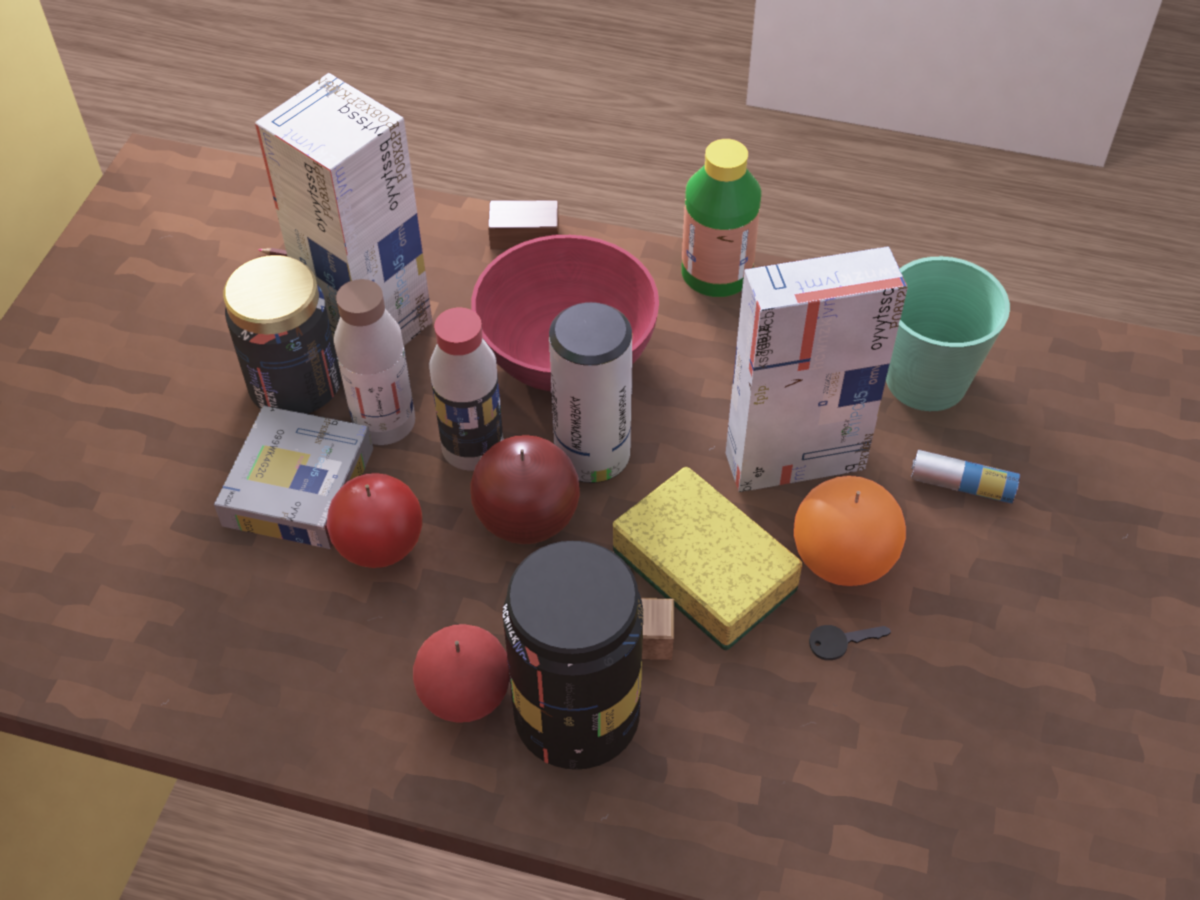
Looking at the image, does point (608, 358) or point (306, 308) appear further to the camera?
point (306, 308)

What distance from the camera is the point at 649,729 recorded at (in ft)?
2.982

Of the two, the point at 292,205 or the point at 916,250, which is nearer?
the point at 292,205

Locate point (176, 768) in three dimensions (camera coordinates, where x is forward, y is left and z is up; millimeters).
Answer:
(906, 262, -197)

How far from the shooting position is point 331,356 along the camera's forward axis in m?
1.041

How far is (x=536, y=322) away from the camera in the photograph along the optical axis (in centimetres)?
110.7

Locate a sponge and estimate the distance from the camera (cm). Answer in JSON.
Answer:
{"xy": [706, 557], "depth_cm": 94.6}

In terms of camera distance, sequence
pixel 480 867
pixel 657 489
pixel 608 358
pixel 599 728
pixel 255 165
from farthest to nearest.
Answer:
pixel 480 867
pixel 255 165
pixel 657 489
pixel 608 358
pixel 599 728

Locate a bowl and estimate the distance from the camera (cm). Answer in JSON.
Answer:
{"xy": [552, 286], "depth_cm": 110.9}

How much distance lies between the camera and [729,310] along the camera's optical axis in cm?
112.1

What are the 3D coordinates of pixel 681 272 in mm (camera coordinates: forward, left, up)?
(1146, -64, 139)

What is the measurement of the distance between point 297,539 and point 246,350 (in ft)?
0.440

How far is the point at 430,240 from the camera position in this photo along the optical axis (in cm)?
116.8

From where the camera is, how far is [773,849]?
0.862 m

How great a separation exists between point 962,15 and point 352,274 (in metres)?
1.558

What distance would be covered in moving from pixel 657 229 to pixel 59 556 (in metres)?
1.484

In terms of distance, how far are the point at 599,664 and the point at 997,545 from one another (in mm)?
336

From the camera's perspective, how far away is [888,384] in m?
1.071

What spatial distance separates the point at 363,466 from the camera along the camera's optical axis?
3.369 feet
